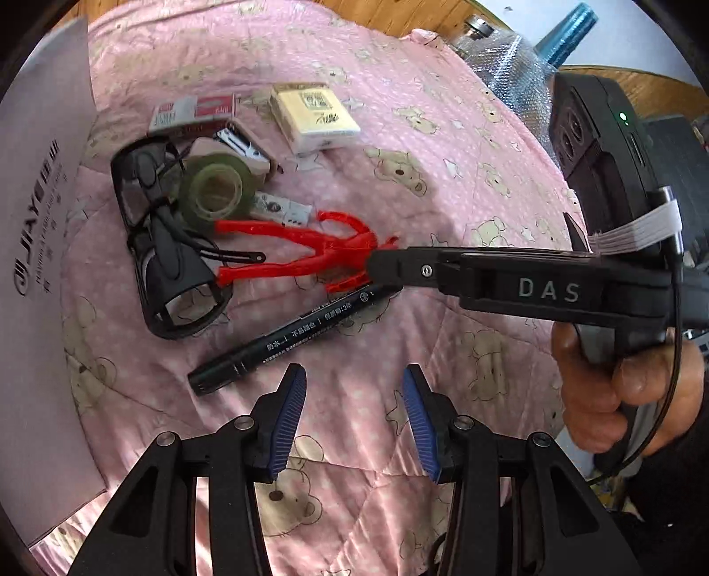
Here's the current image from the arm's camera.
Who's closer to the camera, the black marker @ (x=288, y=337) or the cream box @ (x=315, y=118)?
=> black marker
How far does the tape roll @ (x=217, y=188) lie from the point of view of this shot? Report lengths in millimetres. No need to be exact. Leave out the unit.
=> 134
What margin of depth does the pink bear-print quilt @ (x=443, y=146) have over the spot at (x=314, y=494)? Report lengths in millimetres. No need to be exact. Leave out the unit.
=> 155
How far do you reckon the cream box @ (x=315, y=118) is from the pink bear-print quilt @ (x=443, y=146)? Report lengths in millimetres. No need to be exact. Leave out the unit.
=> 173
